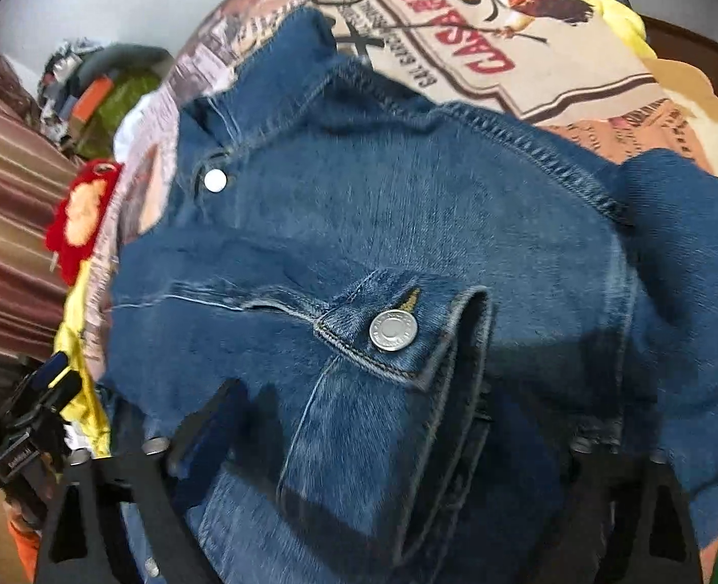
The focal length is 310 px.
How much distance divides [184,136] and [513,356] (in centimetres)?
30.1

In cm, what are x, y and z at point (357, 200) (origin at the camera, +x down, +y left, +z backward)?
(-4.9, 0.1, -16.4)

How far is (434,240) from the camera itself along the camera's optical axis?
0.469 ft

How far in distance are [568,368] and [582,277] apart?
0.134 feet

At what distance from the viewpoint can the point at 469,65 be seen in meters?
0.17

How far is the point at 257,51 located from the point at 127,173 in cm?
43.4

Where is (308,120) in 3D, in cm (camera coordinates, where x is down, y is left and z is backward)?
(-10.7, 3.2, -17.5)

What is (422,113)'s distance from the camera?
0.530 feet

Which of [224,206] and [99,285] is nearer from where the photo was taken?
[224,206]

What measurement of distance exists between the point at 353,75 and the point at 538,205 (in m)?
0.13

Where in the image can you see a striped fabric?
[3, 232]

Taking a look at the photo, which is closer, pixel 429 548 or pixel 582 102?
pixel 429 548

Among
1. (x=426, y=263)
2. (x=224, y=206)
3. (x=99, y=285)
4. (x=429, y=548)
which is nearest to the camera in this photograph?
(x=429, y=548)

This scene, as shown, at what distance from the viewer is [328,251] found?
0.16 meters

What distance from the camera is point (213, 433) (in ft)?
0.26

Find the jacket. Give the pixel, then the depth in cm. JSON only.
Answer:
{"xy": [415, 212], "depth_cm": 15.0}

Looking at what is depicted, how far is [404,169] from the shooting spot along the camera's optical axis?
0.520ft

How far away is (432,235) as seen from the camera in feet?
0.47

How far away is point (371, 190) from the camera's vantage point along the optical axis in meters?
0.16
